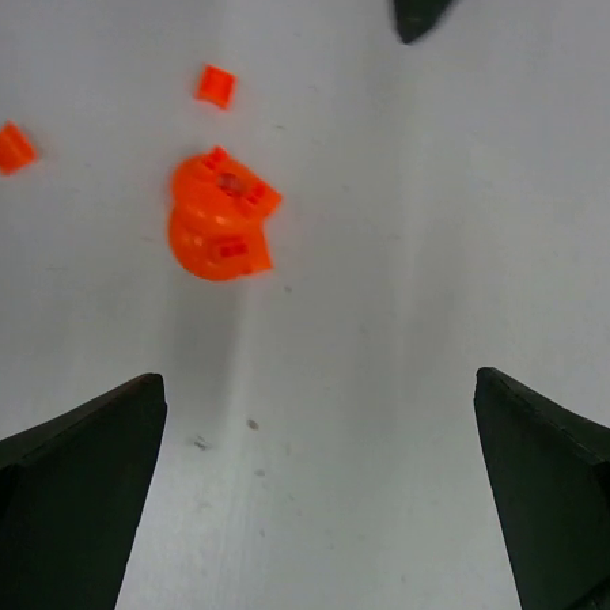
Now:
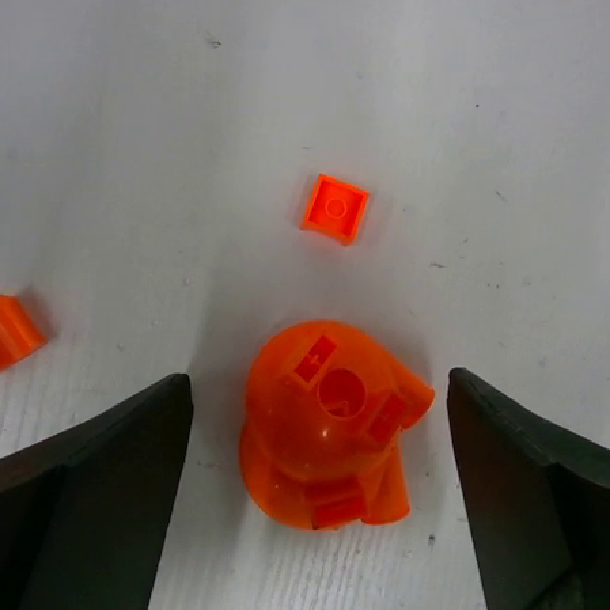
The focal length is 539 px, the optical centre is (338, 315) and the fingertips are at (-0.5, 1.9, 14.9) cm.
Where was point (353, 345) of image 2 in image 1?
[233, 160]
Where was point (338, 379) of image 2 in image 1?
[226, 178]
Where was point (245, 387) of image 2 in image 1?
[167, 192]
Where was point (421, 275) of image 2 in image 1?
[270, 131]
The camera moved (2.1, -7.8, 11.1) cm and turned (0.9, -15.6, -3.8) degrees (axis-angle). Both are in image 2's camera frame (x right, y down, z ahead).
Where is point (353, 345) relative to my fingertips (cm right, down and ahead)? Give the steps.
Same point in image 1: (233, 160)
Lens distortion: small
Without the rotation = (233, 160) rotated by (-0.9, 15.6, 3.8) degrees = (391, 169)
Disparity in y = 169 - 345 = -176 px
Pixels from centre = 169 - 315 = -146 px
Depth = (focal length * move down - pixels from centre * move ahead) / disparity = (539 * (-7.8) - (-146) * 11.1) / (-176) = (-4204.2 - (-1620.6)) / (-176) = -2583.6 / (-176) = 14.7 cm
Right of the camera = (x - centre x) * depth / focal length = (353 - 338) * 14.7 / 539 = 0.4 cm
Down from the camera = (y - centre y) * depth / focal length = (345 - 315) * 14.7 / 539 = 0.8 cm
From the fingertips = (right, down, depth) - fingertips = (0.4, 0.8, 14.7) - (-0.5, 1.9, 14.9) = (0.9, -1.1, -0.2) cm
Between the fingers? maybe
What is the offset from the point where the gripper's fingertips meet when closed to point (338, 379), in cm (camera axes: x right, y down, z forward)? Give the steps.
Same point in image 1: (226, 178)
Lens distortion: small
Without the rotation = (226, 178) rotated by (-0.9, 15.6, 3.8) degrees = (383, 187)
Disparity in y = 187 - 379 = -192 px
Pixels from centre = 187 - 315 = -128 px
Depth = (focal length * move down - pixels from centre * move ahead) / disparity = (539 * (-7.8) - (-128) * 11.1) / (-192) = (-4204.2 - (-1420.8)) / (-192) = -2783.4 / (-192) = 14.5 cm
Right of the camera = (x - centre x) * depth / focal length = (338 - 338) * 14.5 / 539 = 0.0 cm
Down from the camera = (y - centre y) * depth / focal length = (379 - 315) * 14.5 / 539 = 1.7 cm
From the fingertips = (right, down, depth) - fingertips = (0.0, 1.7, 14.5) - (-0.5, 1.9, 14.9) = (0.5, -0.2, -0.4) cm
Between the fingers? yes
